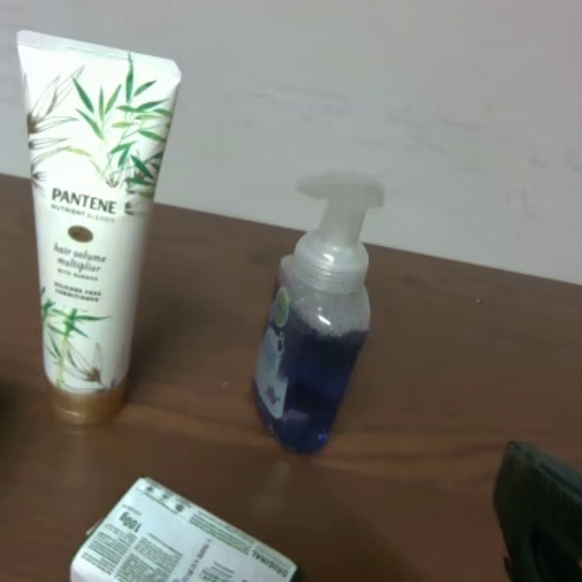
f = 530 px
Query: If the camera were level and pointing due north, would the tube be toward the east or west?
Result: West.
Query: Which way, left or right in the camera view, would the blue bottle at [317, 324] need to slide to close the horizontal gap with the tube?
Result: Left.
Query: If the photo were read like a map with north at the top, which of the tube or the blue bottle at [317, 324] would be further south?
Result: The blue bottle.
